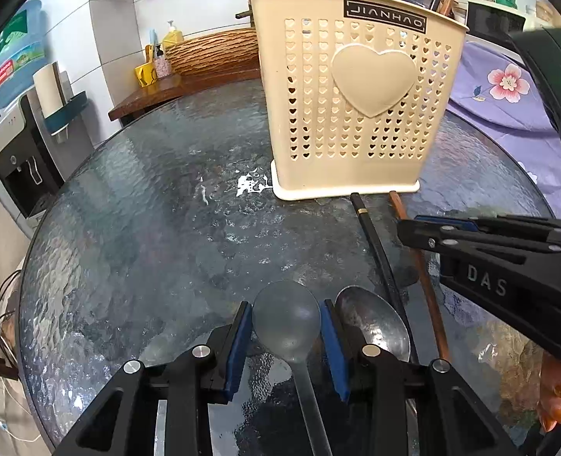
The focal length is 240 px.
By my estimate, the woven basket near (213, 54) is 22.6 inches from the camera.
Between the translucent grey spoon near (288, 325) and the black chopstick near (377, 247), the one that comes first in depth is the translucent grey spoon.
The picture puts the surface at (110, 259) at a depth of 6.6 inches.
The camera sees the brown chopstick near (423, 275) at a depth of 5.4 inches.
